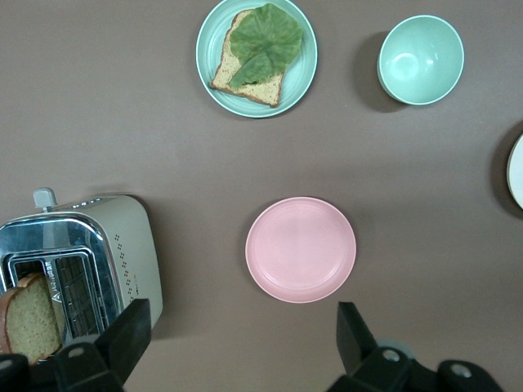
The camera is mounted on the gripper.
How much farther forward along the tool axis is the pale pink plate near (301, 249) than the fingertips in mm?
420 millimeters
left or right to line up w/ the pale pink plate?
right
